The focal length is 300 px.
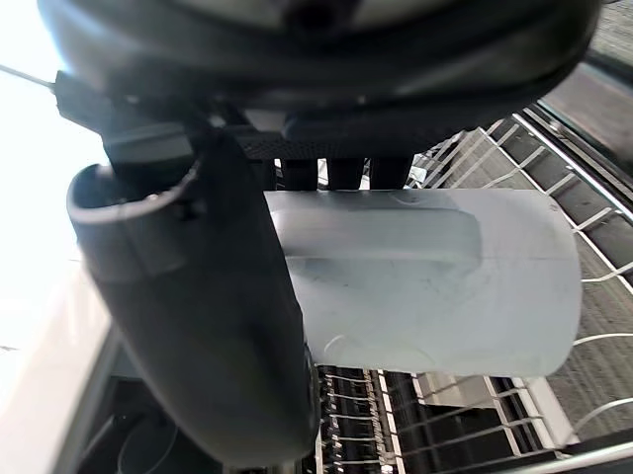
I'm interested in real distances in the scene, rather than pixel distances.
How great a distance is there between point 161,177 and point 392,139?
50mm

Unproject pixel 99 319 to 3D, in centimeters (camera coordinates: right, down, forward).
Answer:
(-18.2, 6.3, 24.4)

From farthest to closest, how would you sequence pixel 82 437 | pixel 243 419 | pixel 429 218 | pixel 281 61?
pixel 82 437
pixel 429 218
pixel 243 419
pixel 281 61

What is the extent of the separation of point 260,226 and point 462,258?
0.189ft

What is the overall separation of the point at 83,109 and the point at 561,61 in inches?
2.94

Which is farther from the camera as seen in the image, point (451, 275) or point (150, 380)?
point (451, 275)

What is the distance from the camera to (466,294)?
0.09m

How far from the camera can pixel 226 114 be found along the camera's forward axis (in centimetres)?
4.9

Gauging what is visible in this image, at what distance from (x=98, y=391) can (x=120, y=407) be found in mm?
20

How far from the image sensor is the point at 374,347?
0.09 m

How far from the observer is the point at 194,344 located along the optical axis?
0.05 m

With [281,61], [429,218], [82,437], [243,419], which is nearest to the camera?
[281,61]

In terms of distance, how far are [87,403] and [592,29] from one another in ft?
1.00

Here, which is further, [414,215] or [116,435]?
[116,435]

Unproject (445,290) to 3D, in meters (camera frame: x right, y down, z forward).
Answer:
(0.035, 0.014, 0.085)

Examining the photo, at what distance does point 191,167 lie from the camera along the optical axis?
0.151ft

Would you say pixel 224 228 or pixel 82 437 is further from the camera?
pixel 82 437

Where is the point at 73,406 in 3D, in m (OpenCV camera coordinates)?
(-0.172, 0.113, 0.204)

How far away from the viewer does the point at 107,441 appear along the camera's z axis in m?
0.21

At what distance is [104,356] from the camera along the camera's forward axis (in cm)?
23.1

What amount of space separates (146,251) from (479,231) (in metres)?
0.08

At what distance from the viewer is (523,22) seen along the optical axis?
4.0cm

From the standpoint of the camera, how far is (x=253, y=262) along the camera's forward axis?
5.1cm
